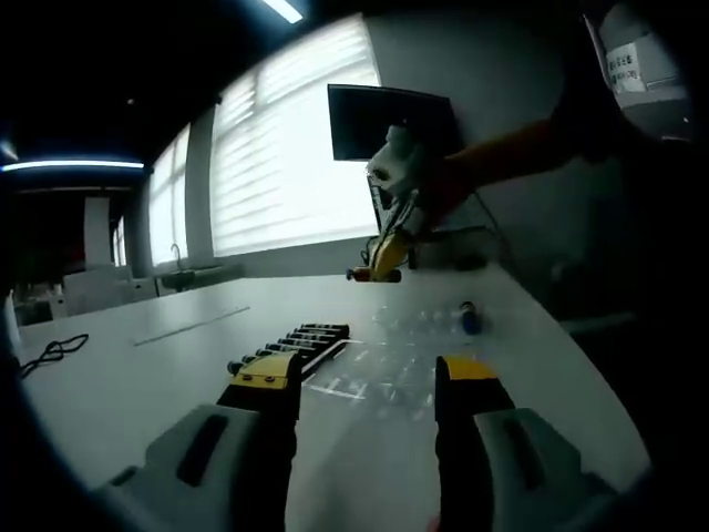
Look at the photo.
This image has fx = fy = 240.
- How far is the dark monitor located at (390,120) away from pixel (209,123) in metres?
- Just about 2.49 m.
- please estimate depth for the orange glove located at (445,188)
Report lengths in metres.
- It's roughly 0.30 m from the lens.
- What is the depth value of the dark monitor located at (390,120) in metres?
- It's 0.89 m away.
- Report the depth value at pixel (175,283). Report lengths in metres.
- Estimated at 1.43 m.
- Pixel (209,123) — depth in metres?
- Roughly 2.03 m.
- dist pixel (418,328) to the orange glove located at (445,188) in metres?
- Straight line: 0.19 m.
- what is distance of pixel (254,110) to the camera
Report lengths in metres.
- It's 1.68 m away.
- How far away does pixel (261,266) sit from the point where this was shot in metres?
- 1.69 m.
